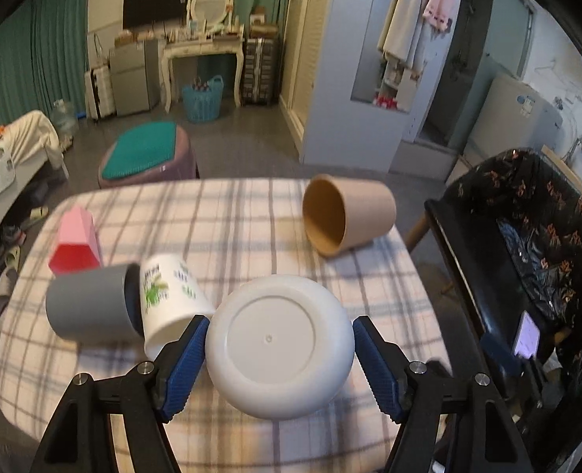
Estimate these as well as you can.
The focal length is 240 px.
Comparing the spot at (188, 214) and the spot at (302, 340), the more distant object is the spot at (188, 214).
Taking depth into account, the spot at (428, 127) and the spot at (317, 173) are 132.9 centimeters apart.
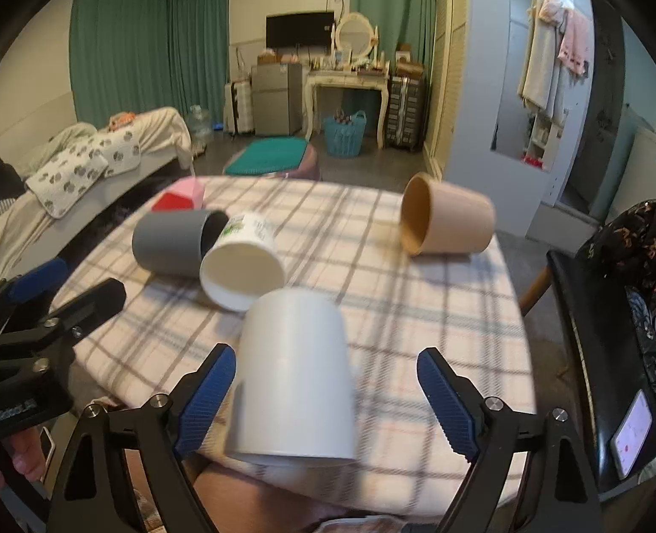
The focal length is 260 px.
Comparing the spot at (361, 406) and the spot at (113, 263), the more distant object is the spot at (113, 263).
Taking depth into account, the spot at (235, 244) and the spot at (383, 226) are 20.2 centimeters apart.
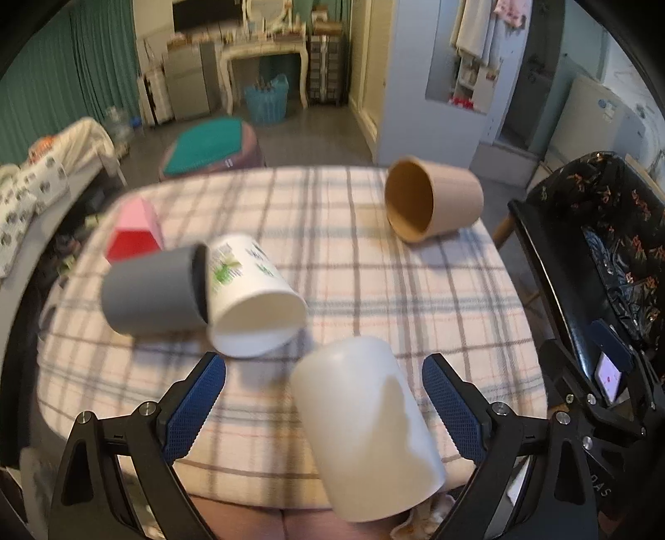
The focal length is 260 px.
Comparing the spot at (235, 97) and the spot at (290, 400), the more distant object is the spot at (235, 97).
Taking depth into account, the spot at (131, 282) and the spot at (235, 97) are 267.3 centimeters apart.
